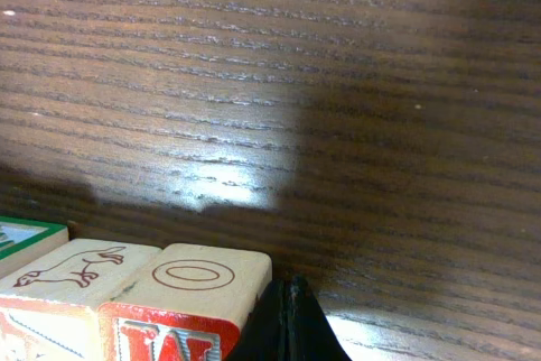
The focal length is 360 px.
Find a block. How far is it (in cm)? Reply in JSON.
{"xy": [176, 311], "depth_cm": 7.5}
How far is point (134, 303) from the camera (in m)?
0.077
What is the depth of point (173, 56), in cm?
8.9
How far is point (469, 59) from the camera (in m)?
0.077
